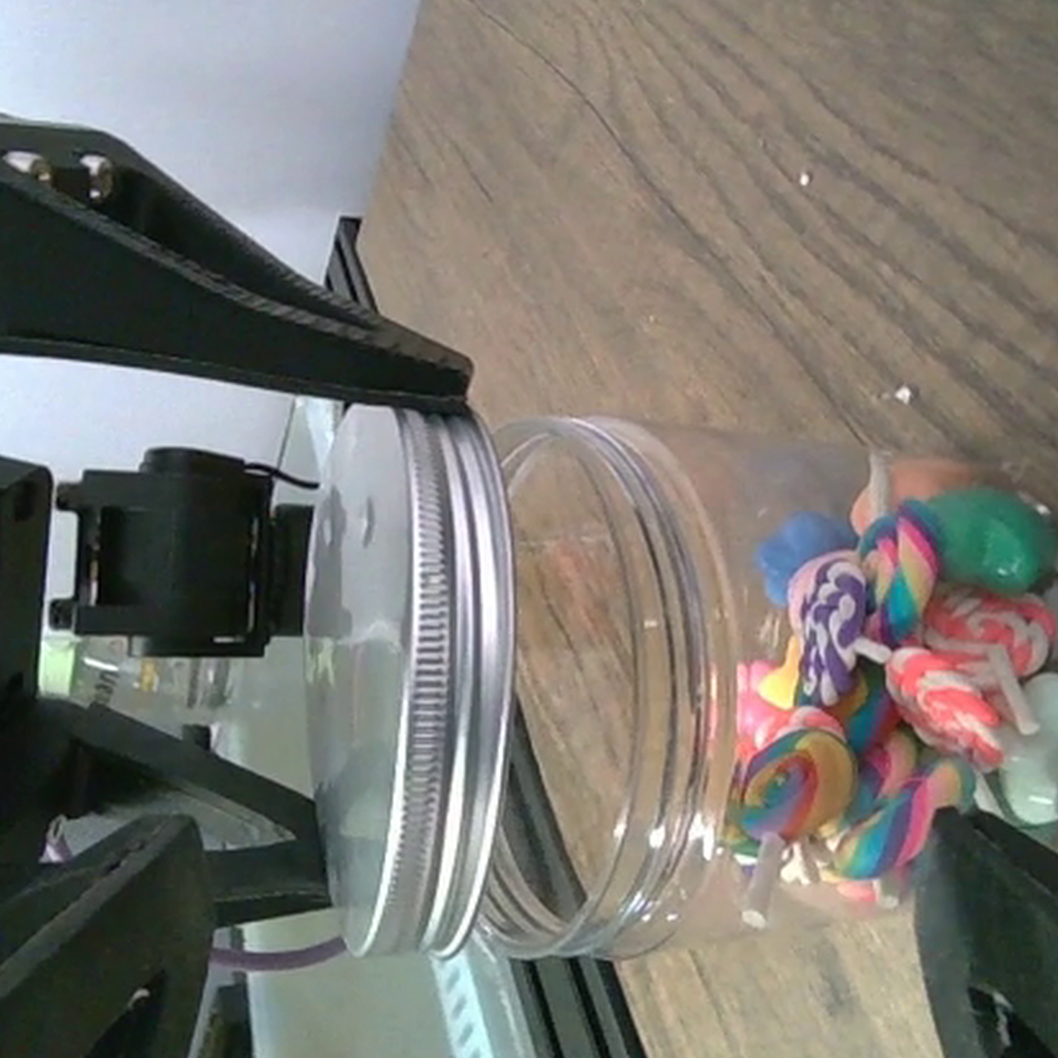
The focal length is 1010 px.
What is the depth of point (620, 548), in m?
0.14
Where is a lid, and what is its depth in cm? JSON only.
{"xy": [407, 633], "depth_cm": 11.8}
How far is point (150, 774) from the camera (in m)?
0.19
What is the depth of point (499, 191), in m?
0.43
